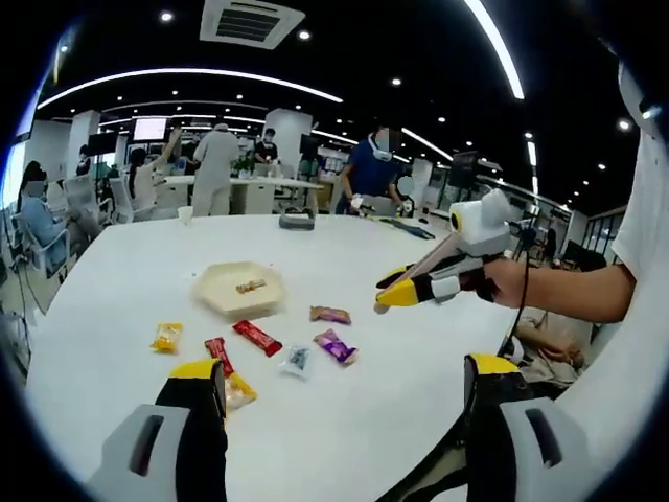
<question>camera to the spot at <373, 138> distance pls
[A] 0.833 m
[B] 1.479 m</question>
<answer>B</answer>
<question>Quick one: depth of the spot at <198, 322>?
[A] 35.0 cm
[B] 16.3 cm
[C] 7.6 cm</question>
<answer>A</answer>
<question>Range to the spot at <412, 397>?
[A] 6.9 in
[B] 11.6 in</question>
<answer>B</answer>
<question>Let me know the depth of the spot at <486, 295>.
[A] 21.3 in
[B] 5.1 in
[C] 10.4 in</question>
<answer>C</answer>
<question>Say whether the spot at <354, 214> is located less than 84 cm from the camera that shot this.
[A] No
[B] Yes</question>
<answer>A</answer>
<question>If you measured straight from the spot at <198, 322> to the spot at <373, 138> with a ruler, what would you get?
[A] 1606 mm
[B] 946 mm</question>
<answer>A</answer>
